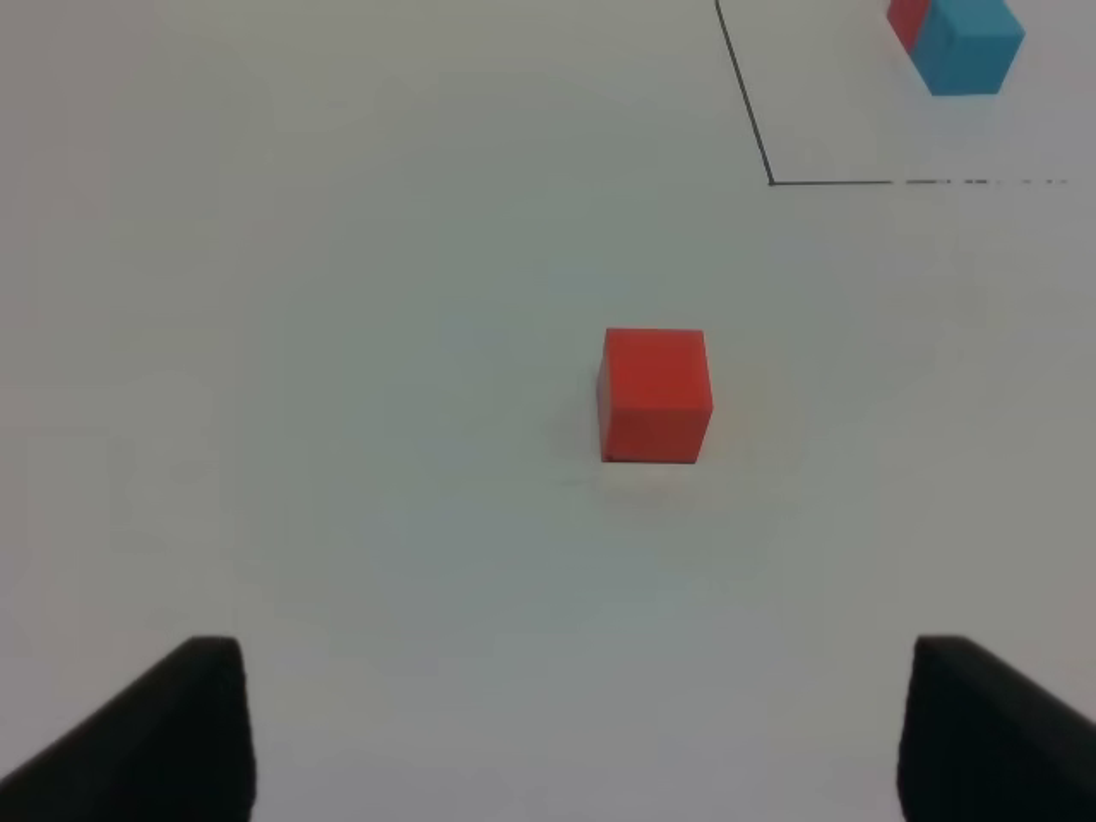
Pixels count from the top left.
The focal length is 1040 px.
[INFO] the red cube width estimate (inches): 1.7
[INFO] depth to the red cube (inches): 14.7
